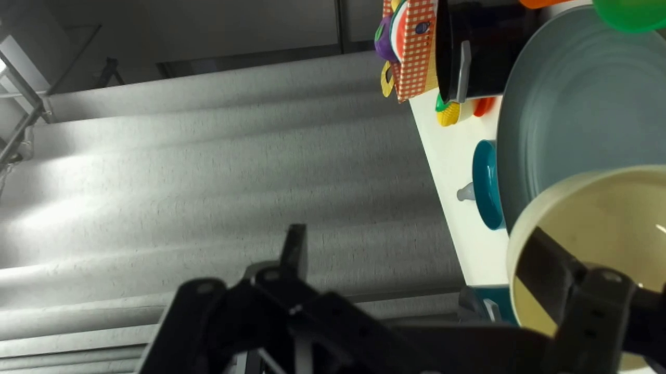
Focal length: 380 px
Report the depth value at pixel (91, 96).

1.74 m

Would you say pixel (455, 63) sits under 0.83 m away from the camera?

yes

Estimate the distance between the camera and pixel (407, 175).

1.26 m

From the camera's point of view, which is nearer: pixel (385, 197) or pixel (337, 118)?

pixel (385, 197)

In this image, is pixel (78, 118) over 3 m away from the camera?

no

